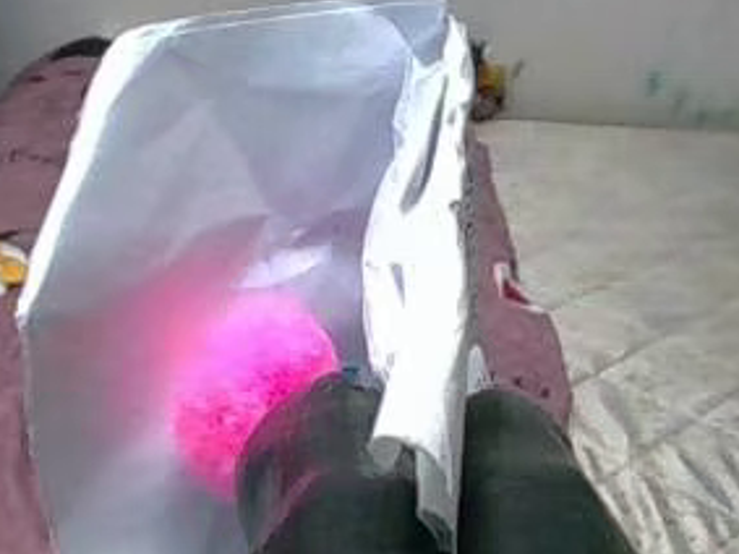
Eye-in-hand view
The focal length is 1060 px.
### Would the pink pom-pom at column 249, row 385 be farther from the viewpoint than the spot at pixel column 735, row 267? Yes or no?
no

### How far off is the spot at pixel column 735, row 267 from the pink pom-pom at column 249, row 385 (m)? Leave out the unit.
1.018

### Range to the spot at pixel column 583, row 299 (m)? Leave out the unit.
0.987

